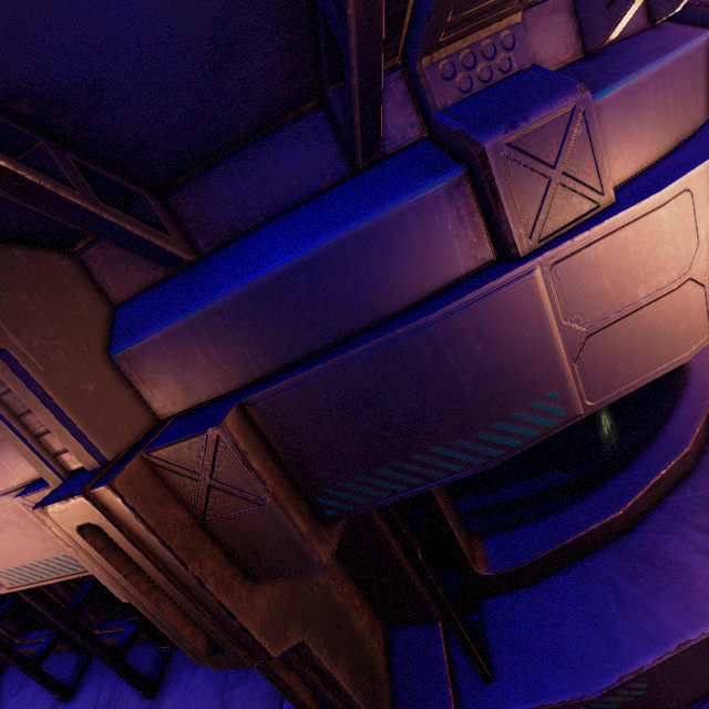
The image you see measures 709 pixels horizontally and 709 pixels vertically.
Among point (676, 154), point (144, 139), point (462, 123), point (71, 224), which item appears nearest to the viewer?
point (71, 224)

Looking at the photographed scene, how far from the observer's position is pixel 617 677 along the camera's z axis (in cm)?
191

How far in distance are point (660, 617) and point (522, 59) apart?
288 centimetres

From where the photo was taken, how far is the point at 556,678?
200cm

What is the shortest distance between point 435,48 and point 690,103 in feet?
4.24

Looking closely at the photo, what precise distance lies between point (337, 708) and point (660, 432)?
279 cm

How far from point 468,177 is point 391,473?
3.58ft

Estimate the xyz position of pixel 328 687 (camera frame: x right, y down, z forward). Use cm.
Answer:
(-13, 169, 180)

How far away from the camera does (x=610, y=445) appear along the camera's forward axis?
2.43 meters

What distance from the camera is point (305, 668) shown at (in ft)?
5.66

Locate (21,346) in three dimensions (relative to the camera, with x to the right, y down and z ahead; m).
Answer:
(-1.06, -0.03, 1.13)

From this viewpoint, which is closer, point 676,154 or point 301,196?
point 301,196

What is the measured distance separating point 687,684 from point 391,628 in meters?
1.68

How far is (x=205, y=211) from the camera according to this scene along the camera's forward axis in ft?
4.22

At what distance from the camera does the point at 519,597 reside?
233cm

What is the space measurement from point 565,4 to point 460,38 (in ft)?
2.03

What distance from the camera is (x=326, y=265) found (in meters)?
1.21

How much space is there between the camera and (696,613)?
1.97m

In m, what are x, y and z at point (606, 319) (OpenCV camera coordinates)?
(0.88, -0.12, 1.23)

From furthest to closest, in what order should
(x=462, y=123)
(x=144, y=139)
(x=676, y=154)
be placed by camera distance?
(x=676, y=154)
(x=462, y=123)
(x=144, y=139)

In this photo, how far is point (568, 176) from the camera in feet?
3.87

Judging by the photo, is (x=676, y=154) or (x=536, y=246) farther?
(x=676, y=154)
